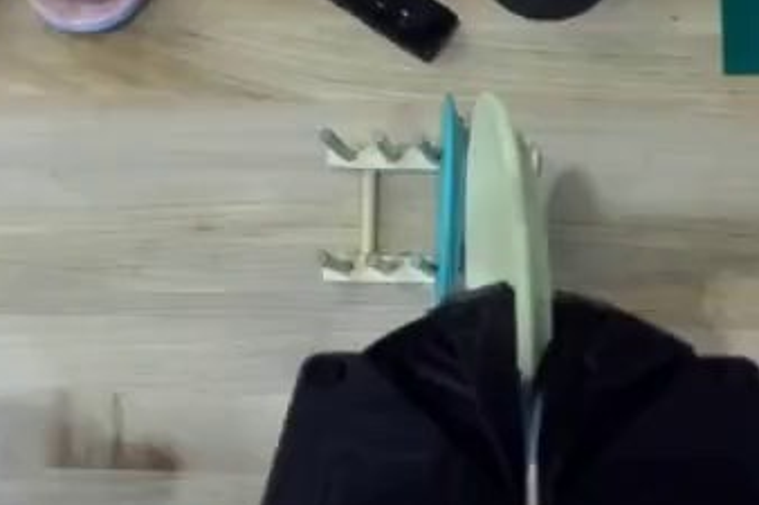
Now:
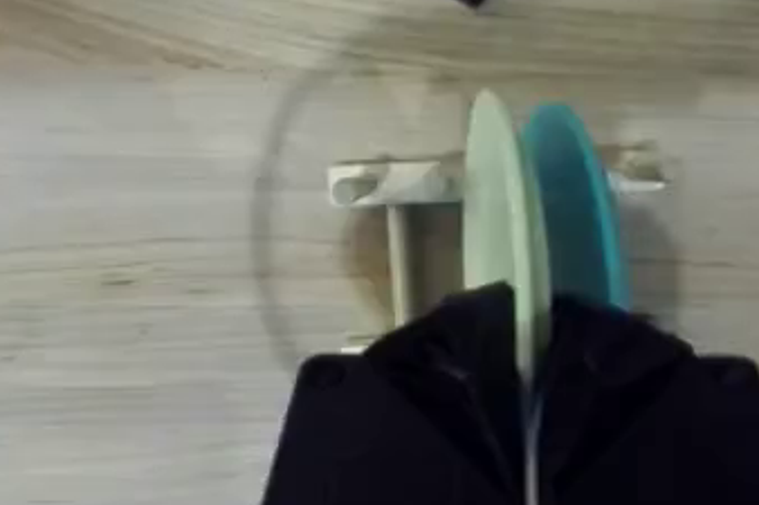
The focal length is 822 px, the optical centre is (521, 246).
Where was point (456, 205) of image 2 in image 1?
[406, 177]
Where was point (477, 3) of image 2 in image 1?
[428, 60]
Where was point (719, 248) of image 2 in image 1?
[585, 212]
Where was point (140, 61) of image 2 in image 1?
[227, 96]
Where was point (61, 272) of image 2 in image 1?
[170, 221]
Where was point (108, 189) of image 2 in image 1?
[203, 171]
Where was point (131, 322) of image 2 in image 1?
[209, 253]
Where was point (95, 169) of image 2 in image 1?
[196, 159]
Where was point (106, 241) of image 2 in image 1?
[199, 202]
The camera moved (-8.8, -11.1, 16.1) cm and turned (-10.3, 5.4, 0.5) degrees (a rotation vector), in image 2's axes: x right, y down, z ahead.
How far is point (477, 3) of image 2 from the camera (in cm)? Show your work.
Same point in image 1: (428, 60)
Lens distortion: small
With the camera's turn undone = (428, 60) rotated by (10.3, -5.4, -0.5) degrees = (338, -107)
Shift in x = 338 - 477 = -139 px
Pixels from centre = 338 - 521 = -183 px
Depth = (focal length * move right - pixels from centre * move ahead) / shift = (822 * (-8.8) - (-183) * 16.1) / (-139) = (-7233.6 - (-2946.3)) / (-139) = -4287.3 / (-139) = 30.8 cm
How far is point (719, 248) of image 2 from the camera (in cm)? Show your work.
Same point in image 1: (585, 212)
Lens distortion: small
With the camera's turn undone = (585, 212) rotated by (10.3, -5.4, -0.5) degrees = (507, 61)
Shift in x = 507 - 719 = -212 px
Pixels from centre = 507 - 521 = -14 px
Depth = (focal length * move right - pixels from centre * move ahead) / shift = (822 * (-8.8) - (-14) * 16.1) / (-212) = (-7233.6 - (-225.4)) / (-212) = -7008.2 / (-212) = 33.1 cm
